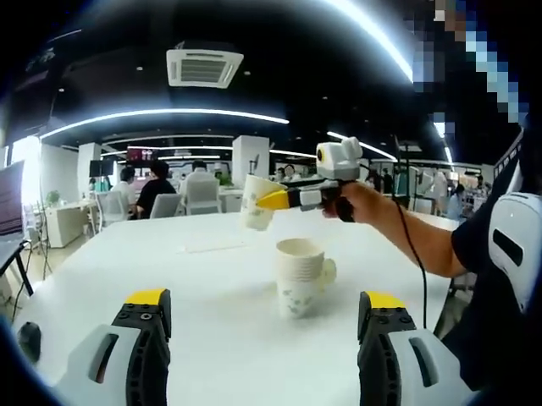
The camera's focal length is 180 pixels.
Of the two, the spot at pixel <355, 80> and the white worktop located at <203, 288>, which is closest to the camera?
the white worktop located at <203, 288>
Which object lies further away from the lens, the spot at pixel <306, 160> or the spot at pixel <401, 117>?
the spot at pixel <306, 160>
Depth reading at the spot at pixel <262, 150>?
about 583.3 cm
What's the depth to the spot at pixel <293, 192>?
about 26.7 cm
